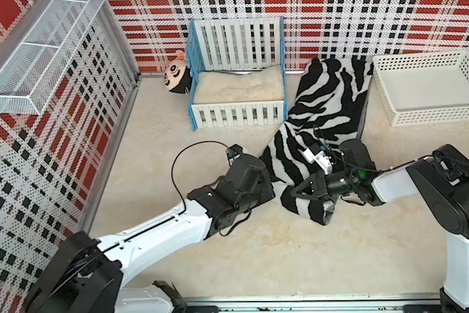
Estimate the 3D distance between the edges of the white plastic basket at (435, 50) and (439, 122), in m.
0.282
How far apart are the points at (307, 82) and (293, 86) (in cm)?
5.2
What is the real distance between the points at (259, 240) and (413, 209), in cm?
40.9
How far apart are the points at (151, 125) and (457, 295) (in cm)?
92.1
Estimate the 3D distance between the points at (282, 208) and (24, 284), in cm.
59.0
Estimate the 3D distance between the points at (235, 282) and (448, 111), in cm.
76.3
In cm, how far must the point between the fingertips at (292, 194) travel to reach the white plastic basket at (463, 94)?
70.1
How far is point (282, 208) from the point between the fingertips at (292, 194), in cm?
4.7
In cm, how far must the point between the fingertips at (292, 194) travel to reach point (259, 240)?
14.0
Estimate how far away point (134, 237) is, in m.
0.486
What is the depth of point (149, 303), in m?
0.584
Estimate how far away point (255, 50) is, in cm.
120.7
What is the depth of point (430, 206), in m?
0.570
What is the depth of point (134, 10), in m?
1.097
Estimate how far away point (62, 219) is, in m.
0.888
